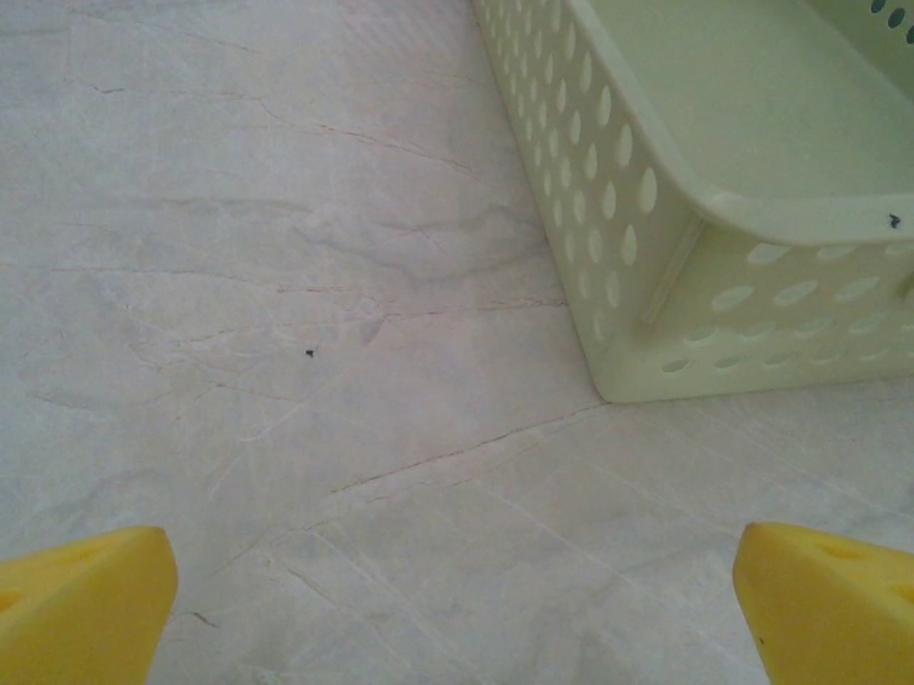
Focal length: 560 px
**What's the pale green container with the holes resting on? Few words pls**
a marble-look surface

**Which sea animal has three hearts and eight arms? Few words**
an octopus

**Measured only along the gripper's pointing direction, how far away from the fingertips is the green basket at (630, 214)? Tell me briefly.**
About 5.3 cm.

**Alignment to the green basket at (630, 214), two components please: lateral and vertical. Answer in a sentence.**
Move the gripper 3.9 cm right and 4.4 cm up.

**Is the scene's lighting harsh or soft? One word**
soft

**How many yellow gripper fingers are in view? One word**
two

